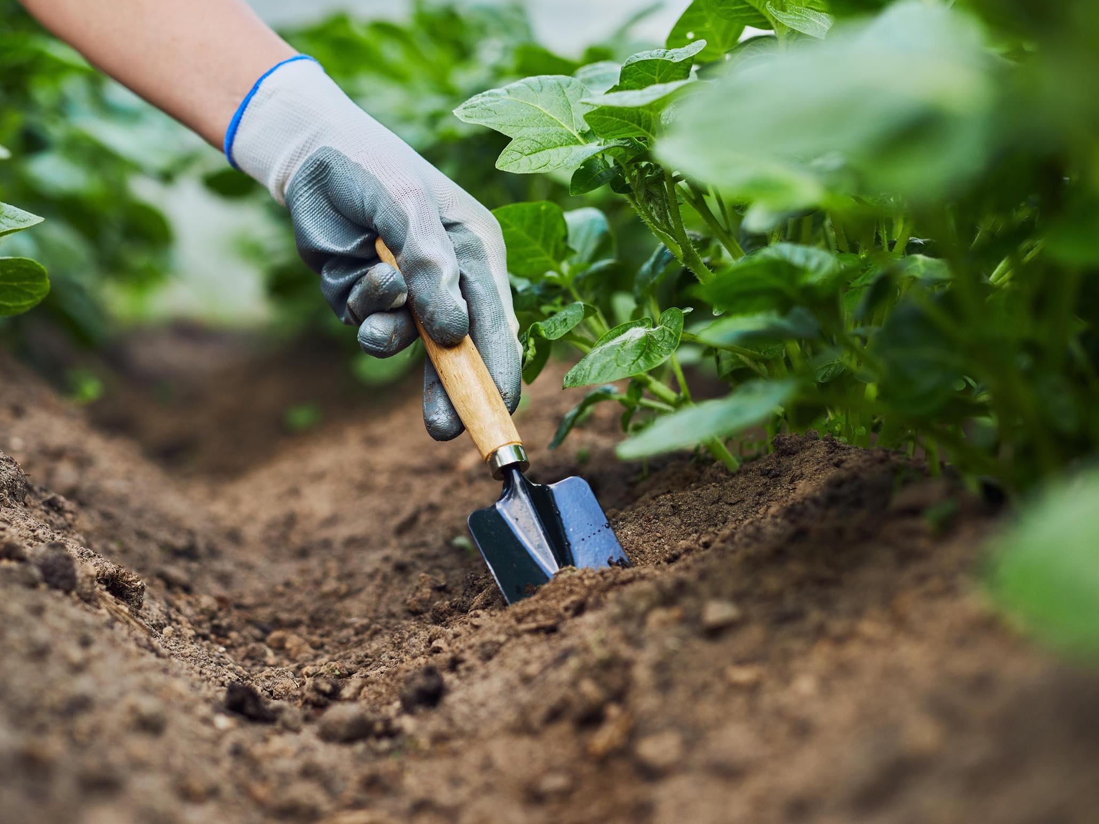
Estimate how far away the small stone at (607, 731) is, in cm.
76.4
